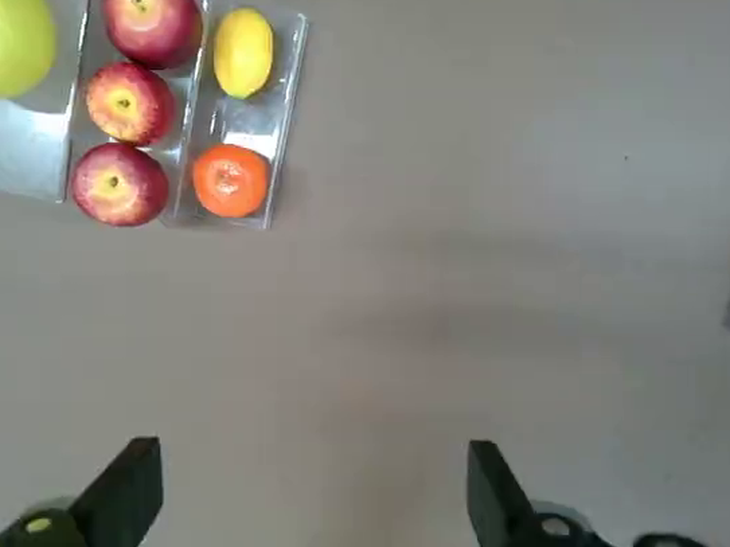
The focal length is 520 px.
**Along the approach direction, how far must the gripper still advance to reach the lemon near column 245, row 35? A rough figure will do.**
37 centimeters from the fingertips.

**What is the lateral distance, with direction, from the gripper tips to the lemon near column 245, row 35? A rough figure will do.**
9 centimeters to the left.

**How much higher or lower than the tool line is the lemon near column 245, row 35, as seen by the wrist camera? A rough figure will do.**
Just 24 centimeters up.

